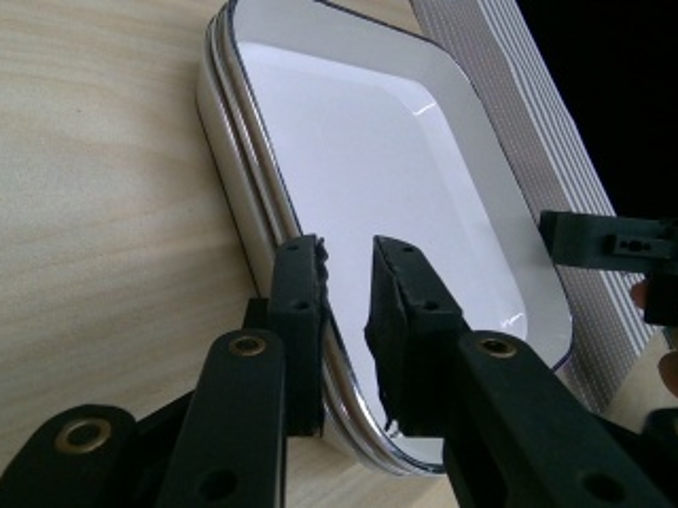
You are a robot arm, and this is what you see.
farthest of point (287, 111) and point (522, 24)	point (522, 24)
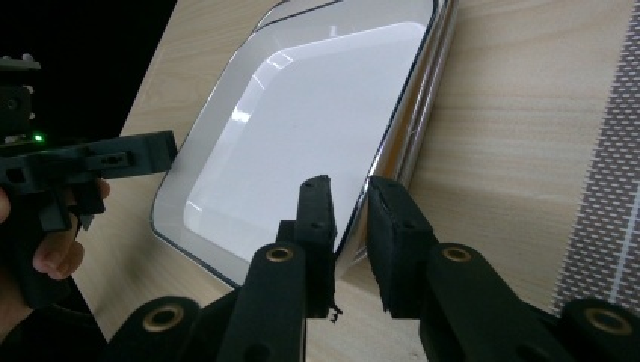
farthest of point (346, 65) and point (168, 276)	point (168, 276)
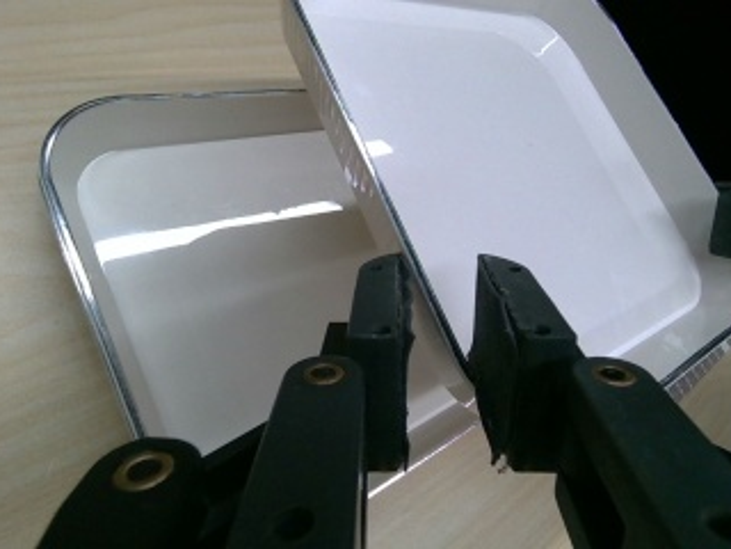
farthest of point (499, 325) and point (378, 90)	point (378, 90)
